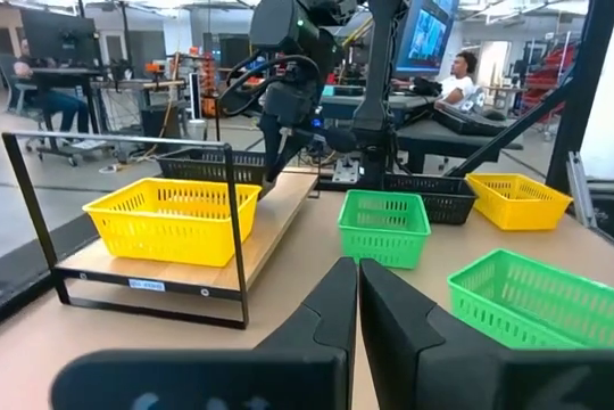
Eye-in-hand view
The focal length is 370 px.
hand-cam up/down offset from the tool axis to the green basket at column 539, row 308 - 19.8 centimetres down
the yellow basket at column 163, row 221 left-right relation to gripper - Left
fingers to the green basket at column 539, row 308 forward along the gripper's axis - 26.4 centimetres
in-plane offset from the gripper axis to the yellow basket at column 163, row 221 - 17.7 centimetres to the left / 8.6 centimetres down
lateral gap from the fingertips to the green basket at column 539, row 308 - 24.0 centimetres to the right
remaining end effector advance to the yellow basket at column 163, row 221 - 25.4 centimetres
